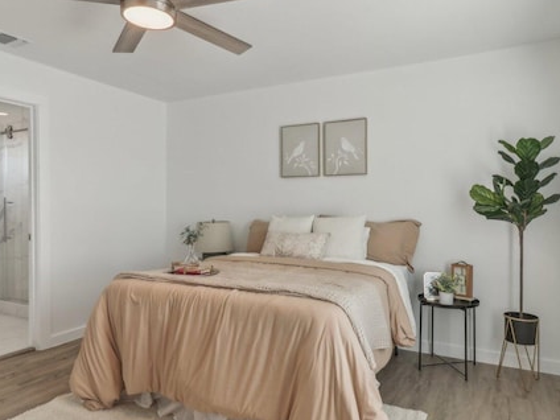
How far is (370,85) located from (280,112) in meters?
0.99

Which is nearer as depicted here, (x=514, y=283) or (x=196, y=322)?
(x=196, y=322)

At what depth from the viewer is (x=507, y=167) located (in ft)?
10.6

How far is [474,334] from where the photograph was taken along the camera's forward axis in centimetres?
324

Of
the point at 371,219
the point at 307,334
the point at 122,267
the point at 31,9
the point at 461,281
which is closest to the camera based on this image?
the point at 307,334

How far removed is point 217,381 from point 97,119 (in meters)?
3.21

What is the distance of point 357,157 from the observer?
3842 millimetres

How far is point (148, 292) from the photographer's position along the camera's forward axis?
2.44 metres

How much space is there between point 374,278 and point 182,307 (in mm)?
1279

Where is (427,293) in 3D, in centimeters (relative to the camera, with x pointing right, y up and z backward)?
(118, -67, -319)

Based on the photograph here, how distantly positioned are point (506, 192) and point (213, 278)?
2.45 metres

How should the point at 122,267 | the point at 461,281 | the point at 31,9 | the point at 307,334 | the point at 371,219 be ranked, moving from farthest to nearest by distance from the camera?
1. the point at 122,267
2. the point at 371,219
3. the point at 461,281
4. the point at 31,9
5. the point at 307,334

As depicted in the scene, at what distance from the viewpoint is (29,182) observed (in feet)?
12.2

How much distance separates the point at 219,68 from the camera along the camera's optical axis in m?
3.76

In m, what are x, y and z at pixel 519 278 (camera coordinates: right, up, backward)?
(1.83, -0.52, -3.01)

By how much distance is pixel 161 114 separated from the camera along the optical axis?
16.4 ft

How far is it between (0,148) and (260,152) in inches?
125

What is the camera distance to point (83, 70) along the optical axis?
3854mm

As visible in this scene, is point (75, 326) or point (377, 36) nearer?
point (377, 36)

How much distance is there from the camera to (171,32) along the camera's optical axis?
3.02 m

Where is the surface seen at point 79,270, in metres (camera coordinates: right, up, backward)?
(-1.98, -0.60, -4.04)

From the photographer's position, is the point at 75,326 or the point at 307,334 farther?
the point at 75,326

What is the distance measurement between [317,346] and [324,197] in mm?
2324
